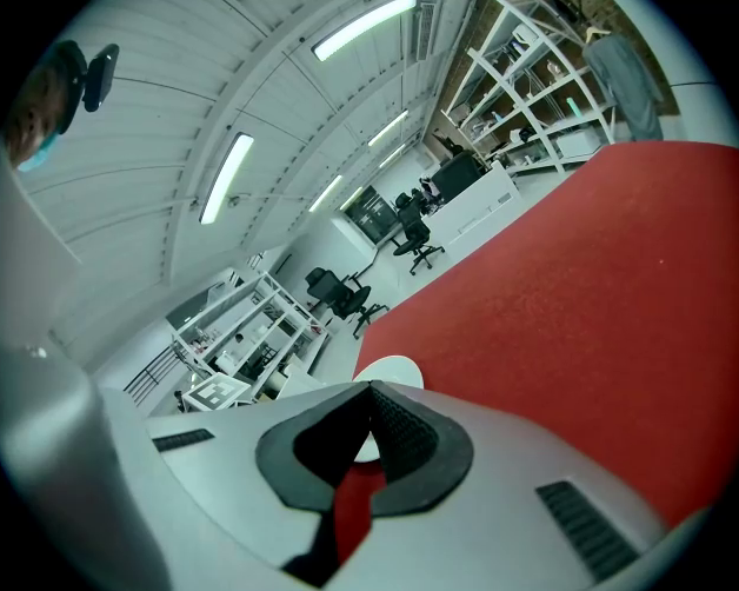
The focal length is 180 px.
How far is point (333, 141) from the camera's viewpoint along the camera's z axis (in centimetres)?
242.3

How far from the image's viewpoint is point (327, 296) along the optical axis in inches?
81.23

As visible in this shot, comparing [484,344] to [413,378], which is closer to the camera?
[484,344]

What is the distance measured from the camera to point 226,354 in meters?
1.559

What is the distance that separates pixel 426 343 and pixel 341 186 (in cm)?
463.0

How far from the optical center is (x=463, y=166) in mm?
1058

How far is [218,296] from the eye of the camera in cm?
190.1

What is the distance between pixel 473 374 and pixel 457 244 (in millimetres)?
488

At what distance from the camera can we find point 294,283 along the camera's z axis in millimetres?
4149

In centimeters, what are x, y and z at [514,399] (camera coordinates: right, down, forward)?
(9.2, 6.7, 8.4)

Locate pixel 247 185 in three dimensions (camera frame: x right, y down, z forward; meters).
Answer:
(-1.581, -1.422, 1.859)

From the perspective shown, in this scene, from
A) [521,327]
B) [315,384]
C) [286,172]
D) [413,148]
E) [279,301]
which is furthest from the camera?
[413,148]

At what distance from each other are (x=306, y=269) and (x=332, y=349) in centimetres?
242.5

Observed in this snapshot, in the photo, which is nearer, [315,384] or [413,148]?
[315,384]

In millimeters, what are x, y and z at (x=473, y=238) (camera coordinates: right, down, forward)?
(319, -178, 488)

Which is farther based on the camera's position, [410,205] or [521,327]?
[410,205]

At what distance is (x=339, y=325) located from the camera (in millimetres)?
2931

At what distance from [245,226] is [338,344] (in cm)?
248.2

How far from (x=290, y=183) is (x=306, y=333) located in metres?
2.514

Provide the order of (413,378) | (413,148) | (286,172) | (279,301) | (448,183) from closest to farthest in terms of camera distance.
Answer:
(413,378) → (448,183) → (286,172) → (279,301) → (413,148)

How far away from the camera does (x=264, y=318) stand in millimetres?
4058

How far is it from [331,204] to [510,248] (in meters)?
4.503

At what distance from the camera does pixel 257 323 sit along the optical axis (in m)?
3.915
